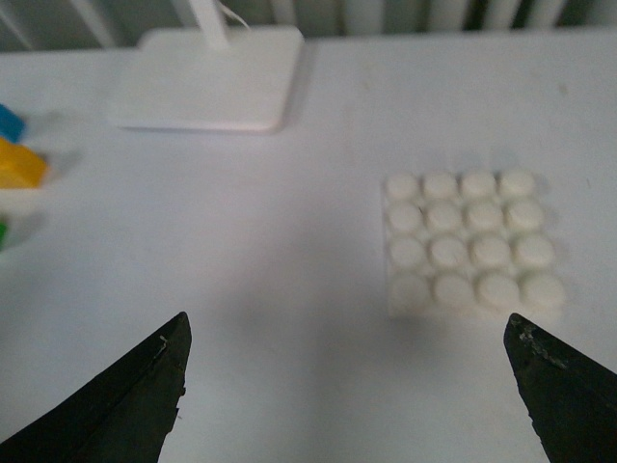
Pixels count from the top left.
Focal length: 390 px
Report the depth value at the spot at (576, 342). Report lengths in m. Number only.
0.268
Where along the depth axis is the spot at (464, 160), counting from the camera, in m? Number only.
0.363
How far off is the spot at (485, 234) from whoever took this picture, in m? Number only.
0.311
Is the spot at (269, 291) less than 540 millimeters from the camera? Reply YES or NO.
YES
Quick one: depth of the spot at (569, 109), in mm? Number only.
379
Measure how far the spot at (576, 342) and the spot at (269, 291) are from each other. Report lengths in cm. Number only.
23.1
